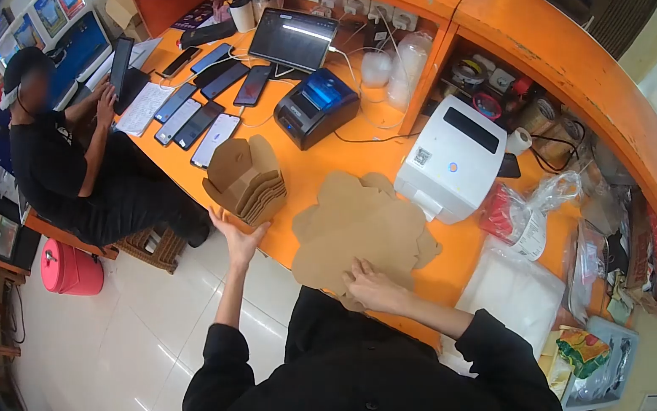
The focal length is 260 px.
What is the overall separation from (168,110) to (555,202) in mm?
1091

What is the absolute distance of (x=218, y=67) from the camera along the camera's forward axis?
29.14 inches

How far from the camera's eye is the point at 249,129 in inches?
24.99

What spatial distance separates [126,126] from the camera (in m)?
0.65

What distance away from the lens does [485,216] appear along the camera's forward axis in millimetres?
535

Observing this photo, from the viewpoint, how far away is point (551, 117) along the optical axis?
0.55 m

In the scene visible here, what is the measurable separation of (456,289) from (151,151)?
0.88m

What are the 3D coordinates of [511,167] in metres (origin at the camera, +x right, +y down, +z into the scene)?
(0.538, -0.110, 0.620)

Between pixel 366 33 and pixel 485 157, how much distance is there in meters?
0.52

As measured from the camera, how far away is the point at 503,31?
0.24 m

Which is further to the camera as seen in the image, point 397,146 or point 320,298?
point 397,146

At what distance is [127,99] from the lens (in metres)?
0.70

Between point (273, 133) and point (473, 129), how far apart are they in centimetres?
46.9

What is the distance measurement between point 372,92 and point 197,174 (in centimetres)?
52.3

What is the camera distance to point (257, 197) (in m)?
0.40

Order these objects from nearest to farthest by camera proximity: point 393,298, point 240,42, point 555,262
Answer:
point 393,298 < point 555,262 < point 240,42

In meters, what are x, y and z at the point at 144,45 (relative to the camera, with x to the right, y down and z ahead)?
(-0.883, -0.729, 0.811)

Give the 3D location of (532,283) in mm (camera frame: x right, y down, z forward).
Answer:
(468, 188, 445)

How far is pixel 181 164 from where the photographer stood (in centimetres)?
60.4

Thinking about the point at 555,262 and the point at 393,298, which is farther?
the point at 555,262

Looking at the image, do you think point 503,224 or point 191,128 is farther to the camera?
point 191,128

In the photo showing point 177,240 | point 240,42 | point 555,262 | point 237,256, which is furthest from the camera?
point 177,240

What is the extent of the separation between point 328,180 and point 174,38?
102.4cm
